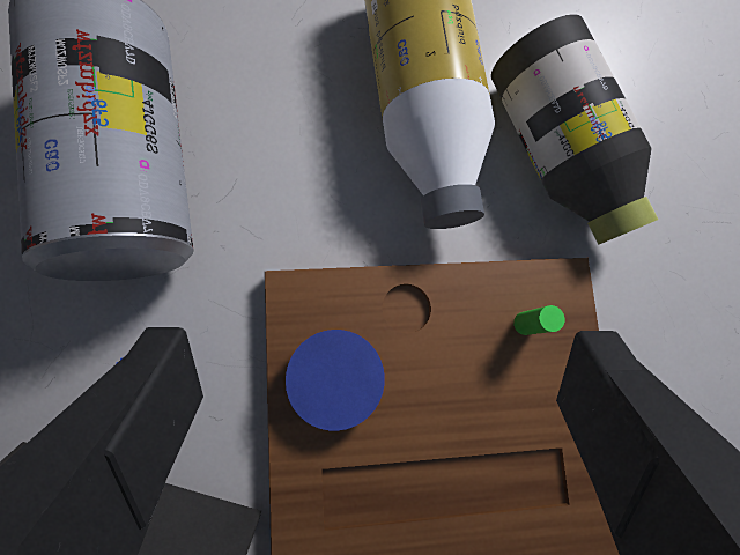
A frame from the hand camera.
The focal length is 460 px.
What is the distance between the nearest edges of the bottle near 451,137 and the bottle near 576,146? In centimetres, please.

1.0

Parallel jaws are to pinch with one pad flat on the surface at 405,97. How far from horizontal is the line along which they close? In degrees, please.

44

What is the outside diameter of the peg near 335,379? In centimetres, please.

4.6

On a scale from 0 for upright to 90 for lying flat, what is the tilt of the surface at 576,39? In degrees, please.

84

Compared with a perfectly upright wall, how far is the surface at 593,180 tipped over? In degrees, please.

37

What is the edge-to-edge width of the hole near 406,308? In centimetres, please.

2.5

